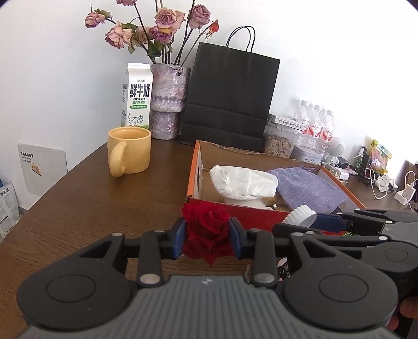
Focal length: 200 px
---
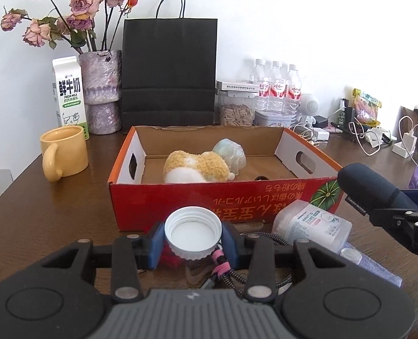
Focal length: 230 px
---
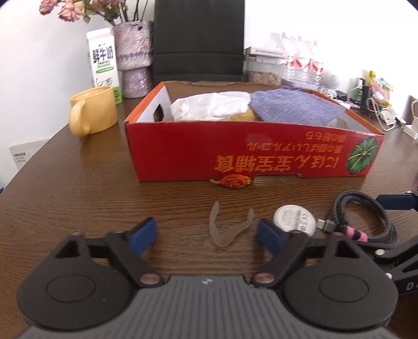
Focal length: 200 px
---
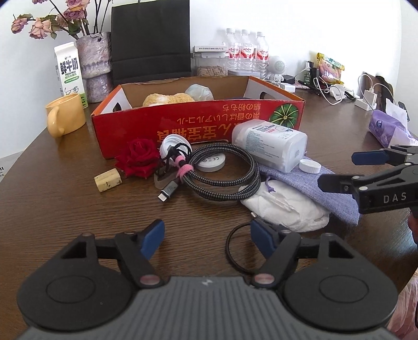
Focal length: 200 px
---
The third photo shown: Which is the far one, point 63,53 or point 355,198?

Point 63,53.

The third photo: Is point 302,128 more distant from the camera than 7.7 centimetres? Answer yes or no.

Yes.

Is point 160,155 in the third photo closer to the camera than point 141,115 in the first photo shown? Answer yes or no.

Yes.

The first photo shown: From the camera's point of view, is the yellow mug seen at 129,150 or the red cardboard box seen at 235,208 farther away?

The yellow mug.

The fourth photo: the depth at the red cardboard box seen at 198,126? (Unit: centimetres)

26.3 centimetres.

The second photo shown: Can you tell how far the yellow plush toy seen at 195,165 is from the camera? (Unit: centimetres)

32.5 centimetres.

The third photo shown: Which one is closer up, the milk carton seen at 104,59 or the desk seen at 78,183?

The desk.

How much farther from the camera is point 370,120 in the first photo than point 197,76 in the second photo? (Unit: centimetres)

8.8 centimetres.

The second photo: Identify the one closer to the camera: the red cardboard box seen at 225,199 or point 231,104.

The red cardboard box seen at 225,199.

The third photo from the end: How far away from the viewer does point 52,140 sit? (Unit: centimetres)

37.7 centimetres.

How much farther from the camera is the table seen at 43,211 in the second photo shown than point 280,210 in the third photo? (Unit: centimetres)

11.0 centimetres.

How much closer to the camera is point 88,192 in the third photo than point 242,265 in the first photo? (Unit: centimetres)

3.3 centimetres.

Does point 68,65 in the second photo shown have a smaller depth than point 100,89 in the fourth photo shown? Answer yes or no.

Yes.

